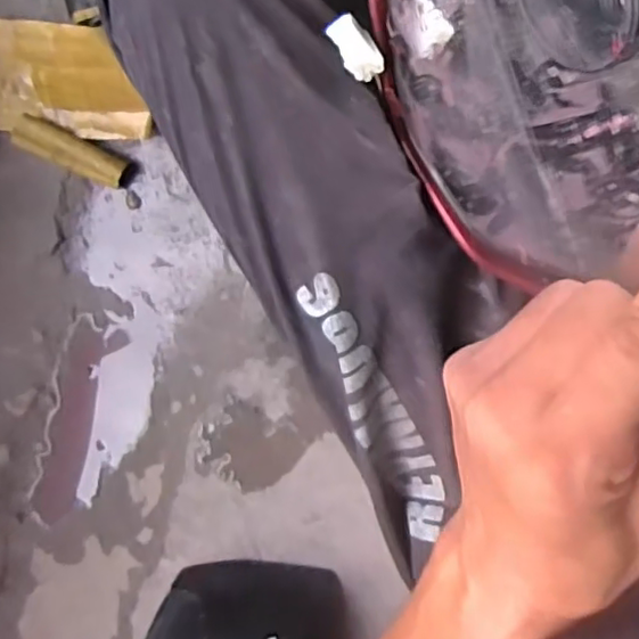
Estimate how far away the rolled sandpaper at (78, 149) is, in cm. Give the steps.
Endpoints: (14, 125), (129, 179)
Real size ≈ 15.0 cm
Size in pixels = √((129 − 14)² + (179 − 125)²) = 127 px
Focal length ≈ 700 px
Depth = focal length × real size / size in pixels = 700 × 15.0 / 127 = 82.7 cm
